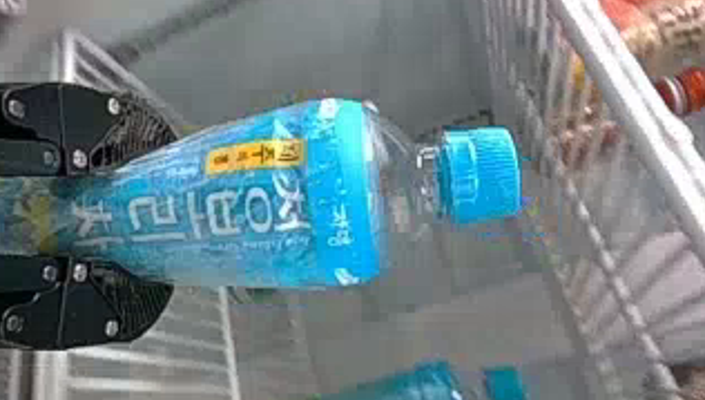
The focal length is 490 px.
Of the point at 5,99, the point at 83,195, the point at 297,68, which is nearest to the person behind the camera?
the point at 5,99

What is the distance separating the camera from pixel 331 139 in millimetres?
116

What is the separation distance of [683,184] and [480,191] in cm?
9.3

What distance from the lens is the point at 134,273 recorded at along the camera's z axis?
0.485 ft

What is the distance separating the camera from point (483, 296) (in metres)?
0.513

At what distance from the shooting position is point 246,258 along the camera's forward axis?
0.409ft

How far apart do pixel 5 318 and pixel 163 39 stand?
0.990 ft

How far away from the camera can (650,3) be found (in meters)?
0.268

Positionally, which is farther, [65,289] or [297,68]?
[297,68]

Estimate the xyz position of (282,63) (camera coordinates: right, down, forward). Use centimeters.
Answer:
(-6.2, -11.8, 42.1)

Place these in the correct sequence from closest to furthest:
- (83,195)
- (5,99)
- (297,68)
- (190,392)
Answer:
(5,99) < (83,195) < (190,392) < (297,68)

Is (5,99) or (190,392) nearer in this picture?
(5,99)

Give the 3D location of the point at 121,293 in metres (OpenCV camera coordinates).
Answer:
(-0.072, 0.029, 0.145)

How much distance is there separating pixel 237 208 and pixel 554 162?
281 mm

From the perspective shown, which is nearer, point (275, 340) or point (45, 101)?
point (45, 101)

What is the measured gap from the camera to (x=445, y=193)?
0.401ft

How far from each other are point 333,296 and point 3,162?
478 millimetres

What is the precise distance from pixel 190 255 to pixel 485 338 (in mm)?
427

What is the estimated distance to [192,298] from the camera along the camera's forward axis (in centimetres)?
36.2

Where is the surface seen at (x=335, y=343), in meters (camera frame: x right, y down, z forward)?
(-0.020, 0.160, 0.539)

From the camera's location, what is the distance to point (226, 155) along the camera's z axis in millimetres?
128

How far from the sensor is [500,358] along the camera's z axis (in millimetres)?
490

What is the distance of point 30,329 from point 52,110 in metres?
0.058
